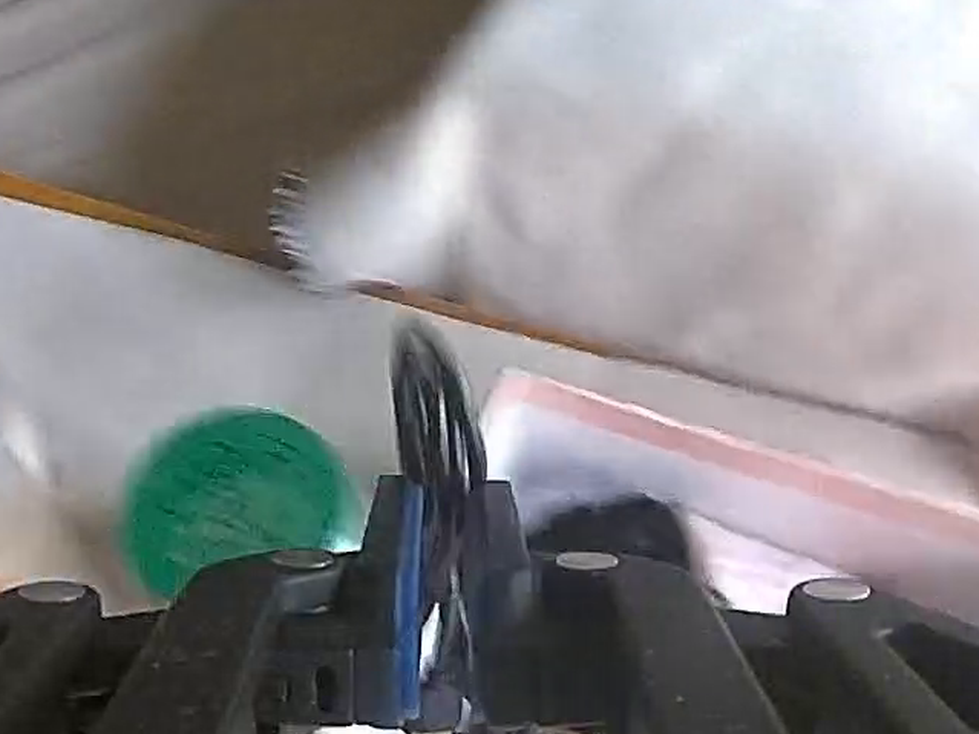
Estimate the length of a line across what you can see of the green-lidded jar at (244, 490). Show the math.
Actual span ~ 6.4 cm
Edges: (122, 523), (341, 464)
Apparent span = sqrt((341 - 122)**2 + (523 - 464)**2) = 227 px
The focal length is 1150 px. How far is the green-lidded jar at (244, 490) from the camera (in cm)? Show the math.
Distance = focal length * actual span / apparent span = 1150 * 6.4 / 227 = 32.4 cm
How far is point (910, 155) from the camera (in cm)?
31.8
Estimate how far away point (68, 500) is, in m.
0.398
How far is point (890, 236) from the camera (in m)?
0.325
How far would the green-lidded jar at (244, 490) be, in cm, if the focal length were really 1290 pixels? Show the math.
Distance = focal length * actual span / apparent span = 1290 * 6.4 / 227 = 36.4 cm
